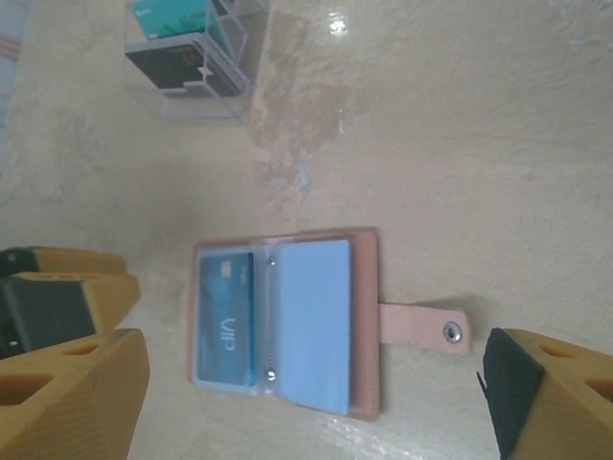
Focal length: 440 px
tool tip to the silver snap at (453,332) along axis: 0.101 meters.
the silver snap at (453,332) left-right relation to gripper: Right.
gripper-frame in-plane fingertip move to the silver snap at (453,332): Right by 0.071 meters, down by 0.095 meters.
